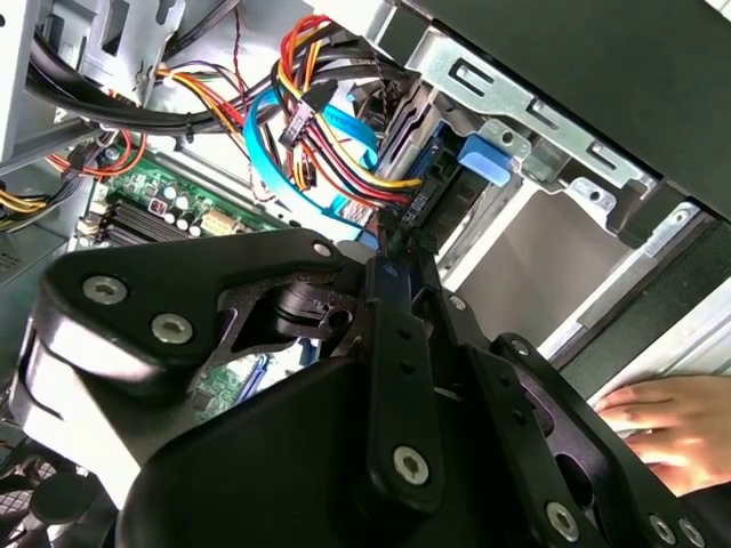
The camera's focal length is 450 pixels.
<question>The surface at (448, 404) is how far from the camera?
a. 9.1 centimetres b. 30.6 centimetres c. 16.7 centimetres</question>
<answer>a</answer>
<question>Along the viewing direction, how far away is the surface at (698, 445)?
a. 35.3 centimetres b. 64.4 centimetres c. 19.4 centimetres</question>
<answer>a</answer>
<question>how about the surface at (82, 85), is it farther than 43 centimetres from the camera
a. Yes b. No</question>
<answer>b</answer>
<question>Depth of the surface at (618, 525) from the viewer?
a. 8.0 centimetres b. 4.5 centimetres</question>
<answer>a</answer>
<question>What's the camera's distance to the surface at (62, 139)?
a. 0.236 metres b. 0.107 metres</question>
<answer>a</answer>
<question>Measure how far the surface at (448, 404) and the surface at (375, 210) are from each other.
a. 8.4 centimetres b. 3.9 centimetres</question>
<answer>a</answer>
